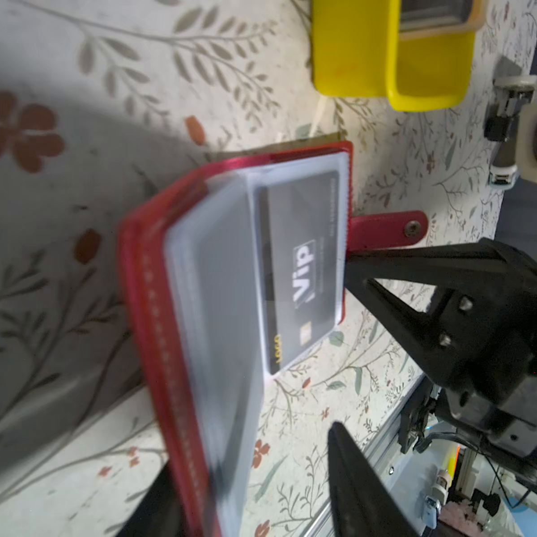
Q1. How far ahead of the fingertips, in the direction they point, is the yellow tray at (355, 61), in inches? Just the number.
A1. 2.9

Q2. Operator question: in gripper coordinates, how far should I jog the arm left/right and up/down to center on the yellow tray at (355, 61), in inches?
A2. right: 1.4 / up: 4.0

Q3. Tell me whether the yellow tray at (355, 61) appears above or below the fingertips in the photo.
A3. above

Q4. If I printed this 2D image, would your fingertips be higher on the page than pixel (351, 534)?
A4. yes

